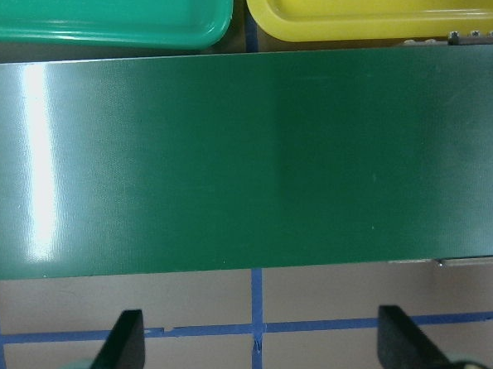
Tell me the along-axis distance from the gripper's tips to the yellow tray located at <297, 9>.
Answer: 6.7 in
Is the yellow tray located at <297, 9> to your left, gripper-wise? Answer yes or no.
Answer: no
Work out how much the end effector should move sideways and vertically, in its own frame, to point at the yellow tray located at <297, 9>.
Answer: right 1.7 in, up 6.9 in
